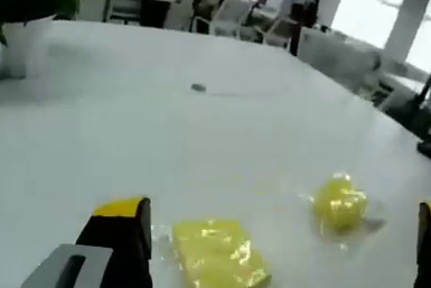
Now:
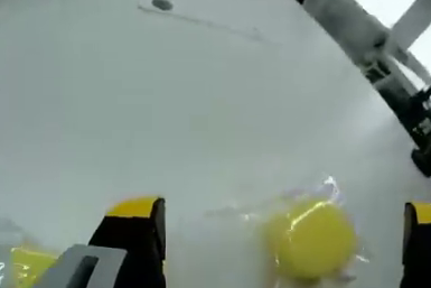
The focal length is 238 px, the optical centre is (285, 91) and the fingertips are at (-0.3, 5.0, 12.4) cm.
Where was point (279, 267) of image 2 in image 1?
[324, 224]
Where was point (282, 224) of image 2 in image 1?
[321, 197]
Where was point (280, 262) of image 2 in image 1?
[323, 219]
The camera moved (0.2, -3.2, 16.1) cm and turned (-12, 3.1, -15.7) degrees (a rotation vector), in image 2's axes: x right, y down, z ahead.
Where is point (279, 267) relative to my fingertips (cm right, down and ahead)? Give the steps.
Same point in image 1: (324, 224)
Lens distortion: too large to triangulate
Depth ≈ 16.3 cm
Right of the camera ≈ -0.5 cm
Down from the camera ≈ 15.0 cm
Offset = (right, down, depth) - fingertips = (-0.5, 15.0, 16.3) - (-0.3, 5.0, 12.4) = (-0.2, 10.0, 3.9) cm
Between the fingers? no
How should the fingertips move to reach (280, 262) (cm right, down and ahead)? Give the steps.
Same point in image 1: (323, 219)
Lens distortion: too large to triangulate
Depth ≈ 15.7 cm
Right of the camera ≈ -0.4 cm
Down from the camera ≈ 13.9 cm
Offset = (right, down, depth) - fingertips = (-0.4, 13.9, 15.7) - (-0.3, 5.0, 12.4) = (-0.1, 8.9, 3.3) cm
Between the fingers? no
